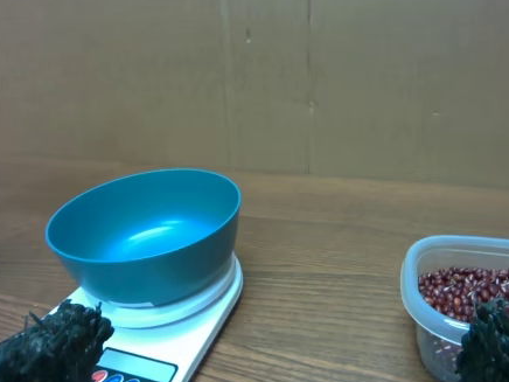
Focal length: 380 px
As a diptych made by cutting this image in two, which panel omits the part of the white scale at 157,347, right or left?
right
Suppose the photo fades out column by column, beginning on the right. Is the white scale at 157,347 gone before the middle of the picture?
no
